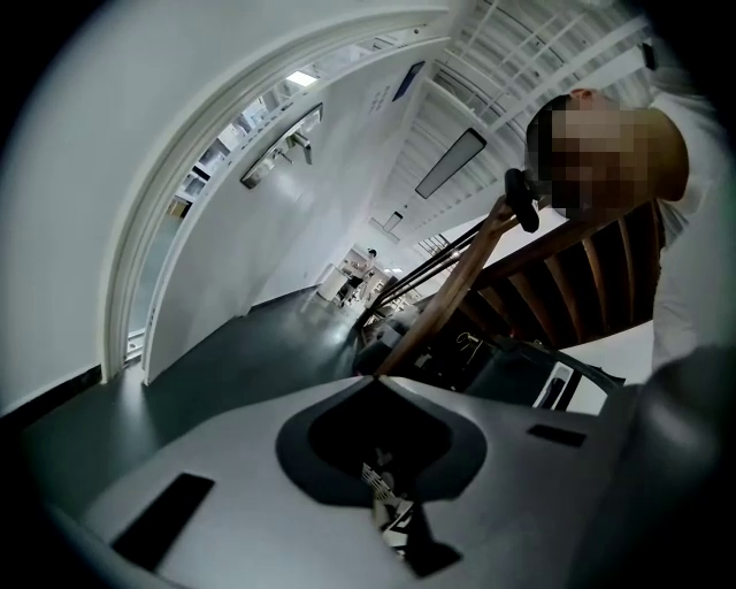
Operator: If you stretched a string from the point at x=320, y=307 straight to the point at x=296, y=339, how long would it be?
A) 3.2 metres
B) 1.6 metres
Robot: B
Operator: Which of the point at x=303, y=367 and the point at x=320, y=307 is the camera farther from?
A) the point at x=303, y=367
B) the point at x=320, y=307
Robot: B
Operator: Work out how far the point at x=465, y=345 is from the camera's viewpoint.
A) 2.6 metres
B) 1.5 metres
C) 4.5 metres
D) 0.8 metres
Robot: B
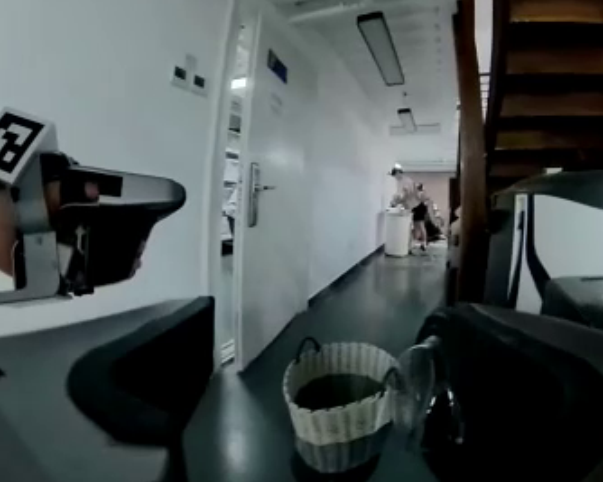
Operator: If you stretched a string from the point at x=482, y=186 straight to the point at x=504, y=105, how long would it be?
A) 0.9 metres
B) 0.3 metres
C) 1.7 metres
D) 0.5 metres
Robot: D
Operator: Which of the point at x=185, y=255 and the point at x=482, y=186 is the camera farther from?
A) the point at x=185, y=255
B) the point at x=482, y=186
Robot: B
Operator: Work out how far the point at x=125, y=139 is from the camera's viewpoint.
A) 0.5 metres
B) 0.9 metres
Robot: B
